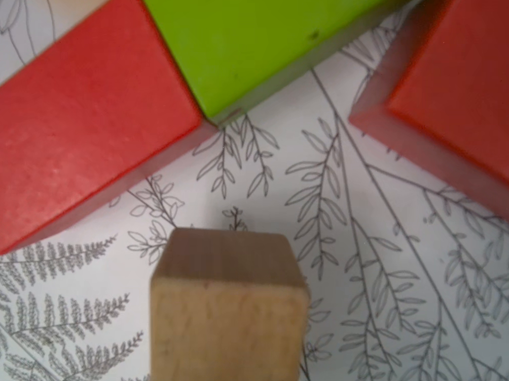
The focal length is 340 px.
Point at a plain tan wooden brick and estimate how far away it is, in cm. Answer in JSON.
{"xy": [230, 298], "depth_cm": 6.4}
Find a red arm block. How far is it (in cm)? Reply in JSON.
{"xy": [96, 115], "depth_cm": 7.2}
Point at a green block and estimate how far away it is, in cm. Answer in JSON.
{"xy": [258, 1], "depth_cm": 6.4}
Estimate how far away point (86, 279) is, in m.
0.112
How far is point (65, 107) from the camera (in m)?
0.073
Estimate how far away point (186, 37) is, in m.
0.067
